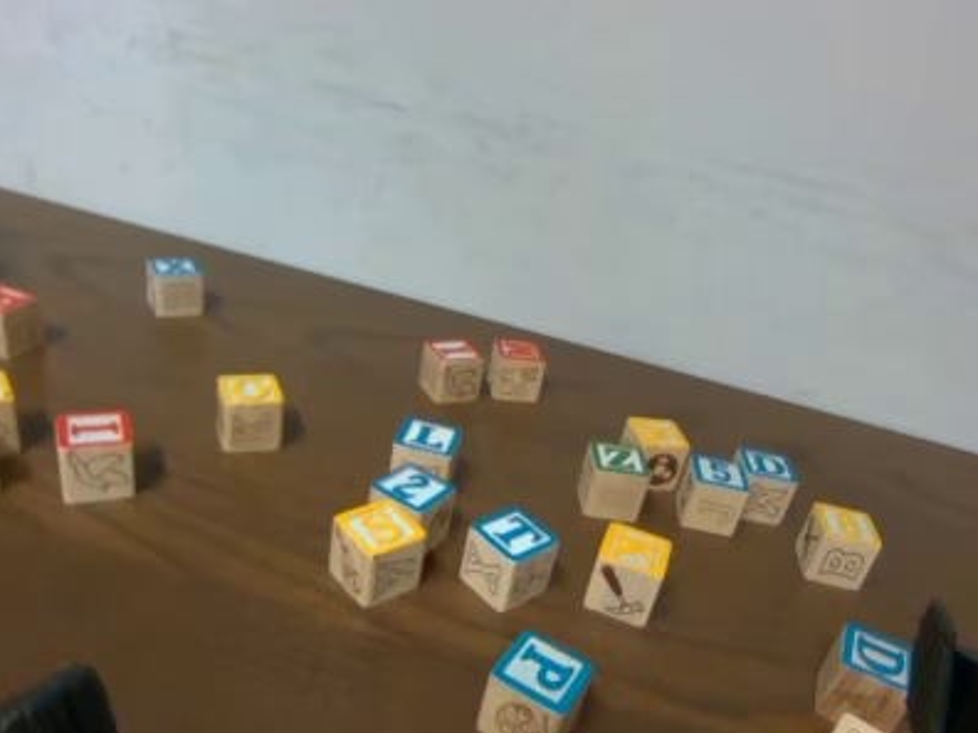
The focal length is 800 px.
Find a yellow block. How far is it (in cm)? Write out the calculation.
Pixel: (635, 551)
Edge pixels: (606, 540), (667, 560)
Size in pixels = √((667 - 606)² + (560 - 540)²) = 64 px
Actual size ≈ 2.8 cm
Depth = focal length · actual size / size in pixels = 800 · 2.8 / 64 = 35.0 cm
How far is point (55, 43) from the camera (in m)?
0.609
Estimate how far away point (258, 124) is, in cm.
60.5
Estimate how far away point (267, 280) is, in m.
0.620
